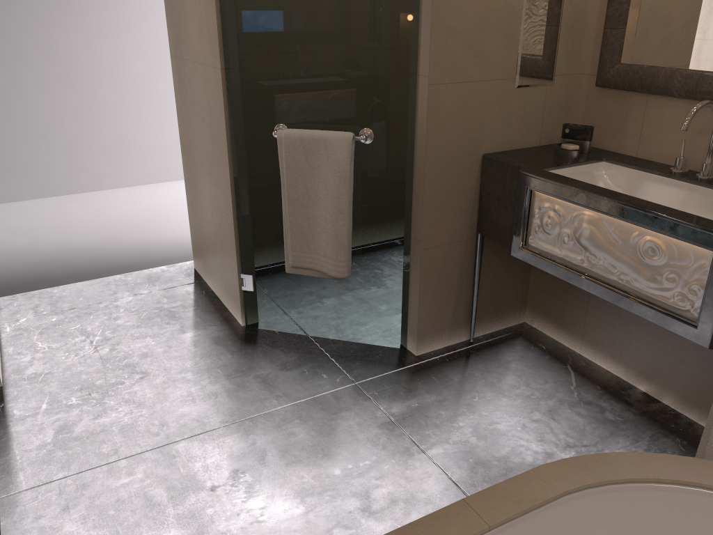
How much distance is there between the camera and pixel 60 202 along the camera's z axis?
4738 millimetres

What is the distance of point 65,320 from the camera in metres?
2.98

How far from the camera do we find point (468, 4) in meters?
2.19

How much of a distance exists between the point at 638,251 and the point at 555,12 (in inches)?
42.1

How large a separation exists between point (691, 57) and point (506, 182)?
0.74m

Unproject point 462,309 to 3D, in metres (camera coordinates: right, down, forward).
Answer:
(0.47, 0.19, 2.72)

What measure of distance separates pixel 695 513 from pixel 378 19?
488 cm

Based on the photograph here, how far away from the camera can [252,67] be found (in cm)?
555

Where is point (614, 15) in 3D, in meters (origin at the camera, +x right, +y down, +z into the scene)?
(0.98, -0.95, 2.34)

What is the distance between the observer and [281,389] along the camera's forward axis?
2449 millimetres

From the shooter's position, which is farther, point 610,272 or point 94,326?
point 94,326

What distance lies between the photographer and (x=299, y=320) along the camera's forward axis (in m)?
5.43

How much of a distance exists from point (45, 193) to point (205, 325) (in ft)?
8.88

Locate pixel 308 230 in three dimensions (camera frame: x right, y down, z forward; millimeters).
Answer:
(-200, -154, 2547)

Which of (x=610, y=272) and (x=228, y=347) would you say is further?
(x=228, y=347)

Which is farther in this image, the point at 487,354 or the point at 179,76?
the point at 179,76

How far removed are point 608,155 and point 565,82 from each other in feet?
1.21

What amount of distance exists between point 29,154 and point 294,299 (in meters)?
2.39

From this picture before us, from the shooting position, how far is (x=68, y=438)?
2172mm

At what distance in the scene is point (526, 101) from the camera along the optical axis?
2.48 metres

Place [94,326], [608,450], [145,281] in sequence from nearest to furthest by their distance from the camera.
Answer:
[608,450] < [94,326] < [145,281]

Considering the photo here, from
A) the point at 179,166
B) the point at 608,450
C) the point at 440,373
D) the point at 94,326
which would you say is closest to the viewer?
the point at 608,450

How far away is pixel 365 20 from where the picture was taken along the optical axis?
5339 millimetres
